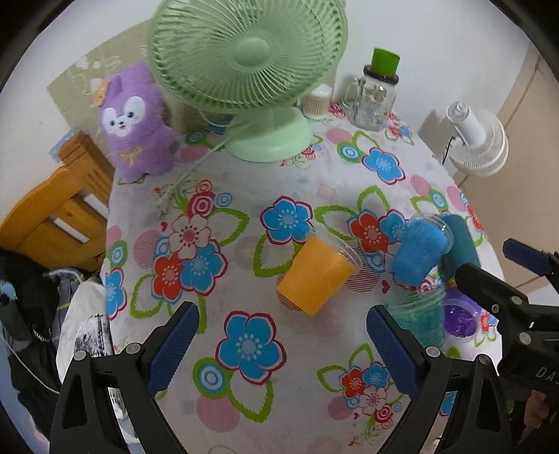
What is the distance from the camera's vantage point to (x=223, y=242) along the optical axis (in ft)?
0.97

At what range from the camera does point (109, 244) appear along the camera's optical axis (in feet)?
0.97

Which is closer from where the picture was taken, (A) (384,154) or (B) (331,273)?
(B) (331,273)

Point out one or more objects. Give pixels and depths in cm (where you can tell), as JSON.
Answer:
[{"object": "dark teal cup", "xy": [458, 244], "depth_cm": 23.8}, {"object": "teal glitter cup", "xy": [423, 320], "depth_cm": 19.1}, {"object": "purple plush toy", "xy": [135, 122], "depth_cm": 25.1}, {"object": "purple cup", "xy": [459, 320]}, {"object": "floral tablecloth", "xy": [245, 224], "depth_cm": 30.8}, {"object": "blue cup", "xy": [418, 253], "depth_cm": 23.0}]

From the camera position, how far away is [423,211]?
1.038 ft

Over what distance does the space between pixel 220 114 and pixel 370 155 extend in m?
0.33

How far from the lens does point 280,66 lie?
0.545ft

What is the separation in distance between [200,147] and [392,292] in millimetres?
426

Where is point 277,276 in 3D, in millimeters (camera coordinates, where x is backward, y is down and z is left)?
(-277, 44, 5)

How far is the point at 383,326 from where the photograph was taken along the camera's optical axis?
93 millimetres

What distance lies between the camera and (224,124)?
0.39 meters

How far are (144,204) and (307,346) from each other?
0.35 m

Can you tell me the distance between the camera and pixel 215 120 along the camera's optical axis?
406mm

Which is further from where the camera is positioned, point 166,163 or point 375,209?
point 166,163

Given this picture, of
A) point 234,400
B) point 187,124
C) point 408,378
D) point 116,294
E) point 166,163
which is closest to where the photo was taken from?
point 408,378

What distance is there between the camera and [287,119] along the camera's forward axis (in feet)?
1.23

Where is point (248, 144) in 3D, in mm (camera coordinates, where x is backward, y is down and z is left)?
(-350, -175, 59)

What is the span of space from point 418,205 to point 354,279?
19.1 cm
